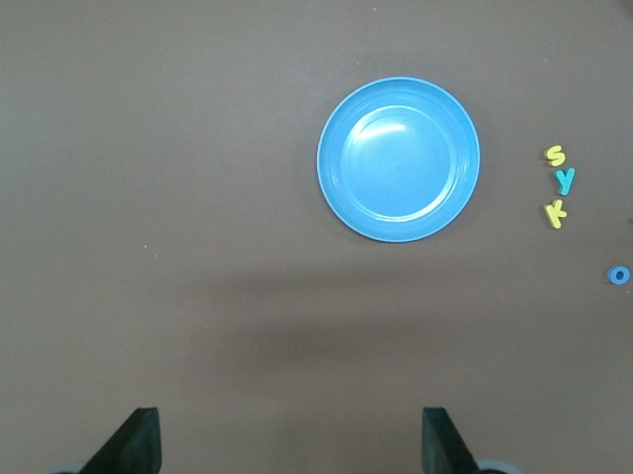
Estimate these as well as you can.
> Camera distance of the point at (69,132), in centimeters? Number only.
57.0
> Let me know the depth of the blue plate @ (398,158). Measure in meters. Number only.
0.559
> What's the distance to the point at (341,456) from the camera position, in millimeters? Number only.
626
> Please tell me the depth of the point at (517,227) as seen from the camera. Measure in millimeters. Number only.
574
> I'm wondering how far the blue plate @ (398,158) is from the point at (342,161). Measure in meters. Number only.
0.069
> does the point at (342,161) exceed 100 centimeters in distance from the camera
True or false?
false
